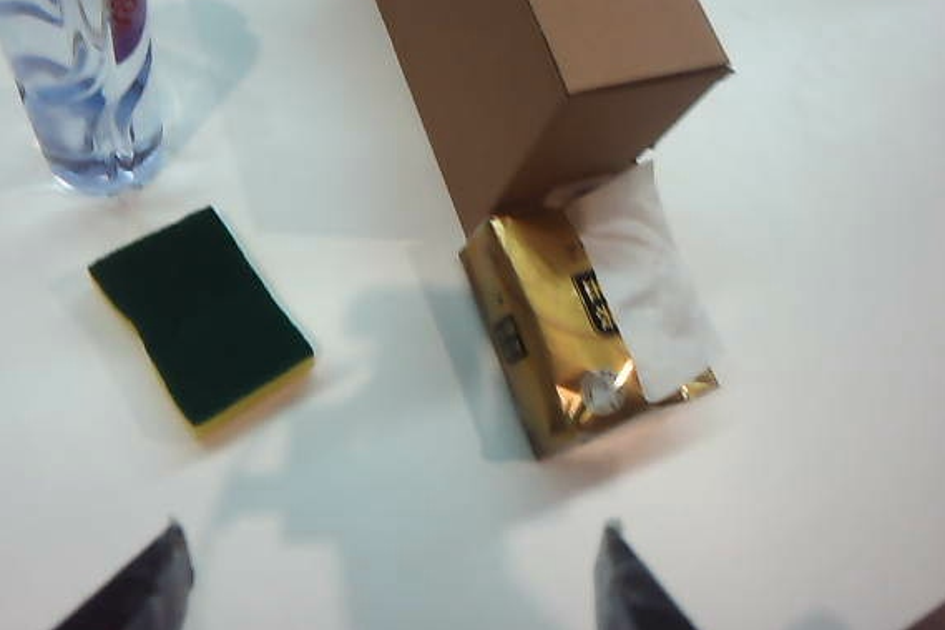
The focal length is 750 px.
Q1. width of the sponge? Answer in millimeters. Roughly is fine. Format: JSON
A1. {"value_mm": 64}

Q2. Work out how far the box at pixel (555, 42) is from the camera's viewpoint. Answer in millimeters. Roughly is fine. Format: JSON
A2. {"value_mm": 331}

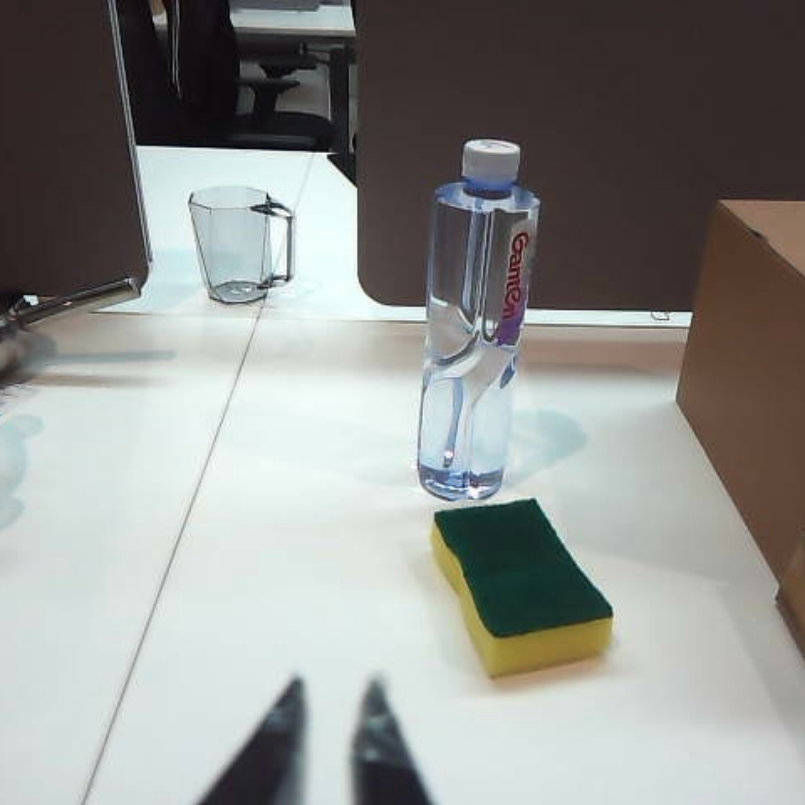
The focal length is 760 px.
Q3. Work out how far the sponge is from the camera's viewpoint. Answer in millimeters. Roughly is fine. Format: JSON
A3. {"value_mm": 402}

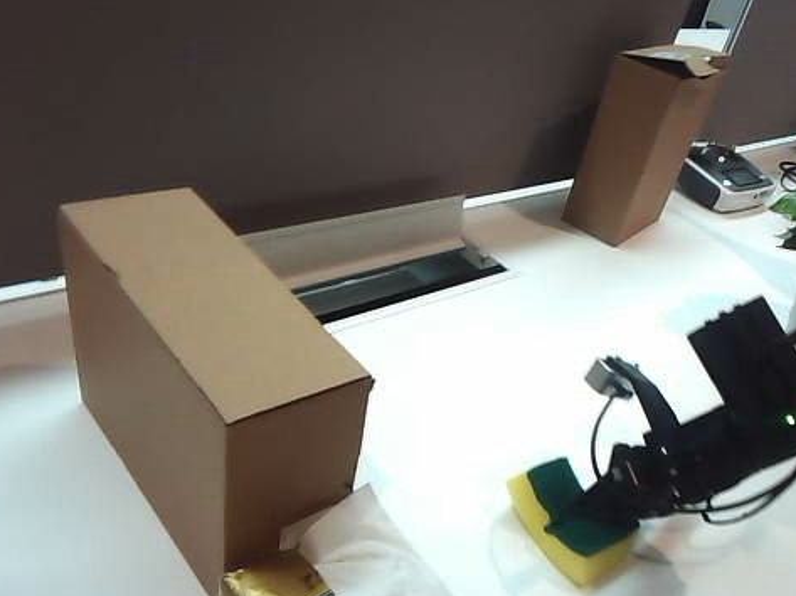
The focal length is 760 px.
Q4. Work out how far the sponge is from the camera's viewpoint. Answer in millimeters. Roughly is fine. Format: JSON
A4. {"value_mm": 582}

